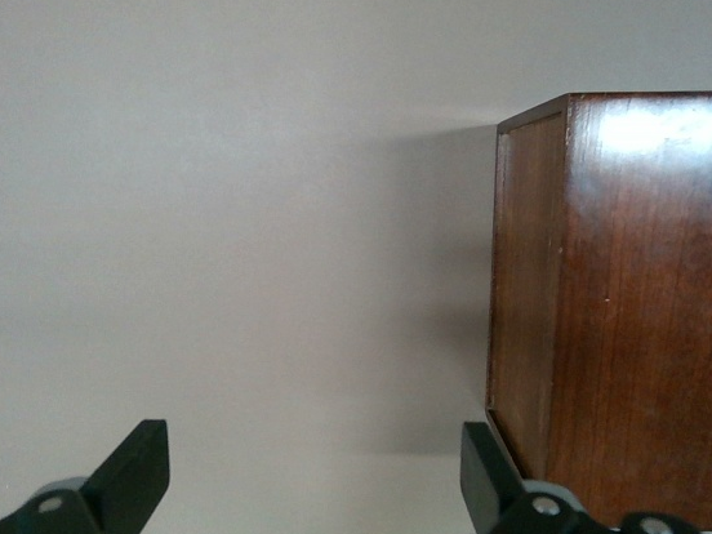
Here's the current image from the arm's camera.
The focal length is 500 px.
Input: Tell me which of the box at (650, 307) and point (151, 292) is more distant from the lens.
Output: point (151, 292)
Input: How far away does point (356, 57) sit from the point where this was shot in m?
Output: 0.558 m
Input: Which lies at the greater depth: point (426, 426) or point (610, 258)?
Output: point (426, 426)
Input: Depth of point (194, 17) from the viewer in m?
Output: 0.556 m
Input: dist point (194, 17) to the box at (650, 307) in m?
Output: 0.543 m
